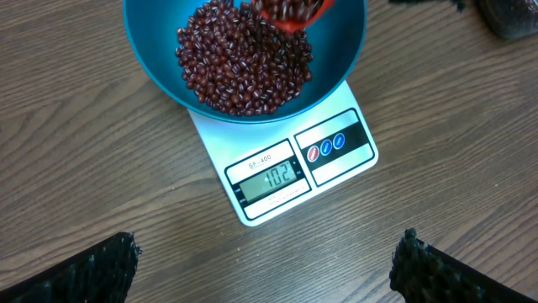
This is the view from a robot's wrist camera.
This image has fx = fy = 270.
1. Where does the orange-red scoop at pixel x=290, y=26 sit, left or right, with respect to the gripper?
Right
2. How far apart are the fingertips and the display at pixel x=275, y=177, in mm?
165 mm
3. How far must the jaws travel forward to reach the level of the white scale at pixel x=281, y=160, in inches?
6.3 in
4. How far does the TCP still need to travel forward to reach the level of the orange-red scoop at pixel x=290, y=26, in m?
0.110 m
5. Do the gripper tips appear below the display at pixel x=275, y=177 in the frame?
Yes
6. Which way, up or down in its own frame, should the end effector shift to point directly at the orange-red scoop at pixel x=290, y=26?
Up
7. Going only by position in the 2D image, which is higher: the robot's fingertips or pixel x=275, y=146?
Pixel x=275, y=146
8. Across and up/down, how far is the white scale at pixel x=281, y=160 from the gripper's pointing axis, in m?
Right by 0.011 m, down by 0.049 m
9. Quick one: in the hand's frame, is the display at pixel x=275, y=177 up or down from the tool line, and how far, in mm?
Down by 63 mm
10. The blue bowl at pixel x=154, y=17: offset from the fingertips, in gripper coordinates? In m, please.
Left by 0.090 m, up by 0.074 m, forward by 0.164 m
